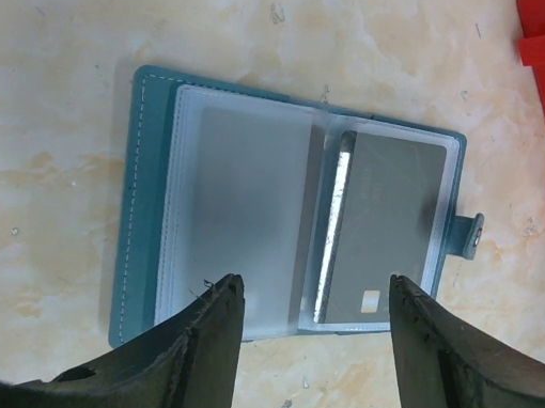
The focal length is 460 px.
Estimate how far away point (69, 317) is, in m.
0.170
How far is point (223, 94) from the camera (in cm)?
16.2
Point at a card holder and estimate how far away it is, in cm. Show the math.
Pixel: (243, 205)
Opposite edges: (286, 335), (308, 102)
Size in pixels = √((308 - 286)² + (335 - 102)²) = 234 px
Actual size ≈ 9.8 cm
Distance from the camera = focal length · actual size / size in pixels = 460 · 9.8 / 234 = 19.3 cm
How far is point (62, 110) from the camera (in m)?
0.155
